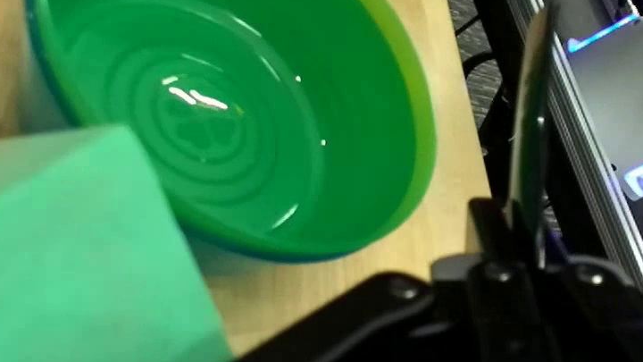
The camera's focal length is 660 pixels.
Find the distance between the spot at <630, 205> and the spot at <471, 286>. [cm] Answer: 59 cm
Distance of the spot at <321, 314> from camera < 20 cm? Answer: Yes
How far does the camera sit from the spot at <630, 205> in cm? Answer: 64 cm
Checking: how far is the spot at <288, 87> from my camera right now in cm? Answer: 24 cm
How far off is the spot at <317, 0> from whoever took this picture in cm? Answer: 23 cm
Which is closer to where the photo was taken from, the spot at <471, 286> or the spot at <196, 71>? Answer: The spot at <471, 286>
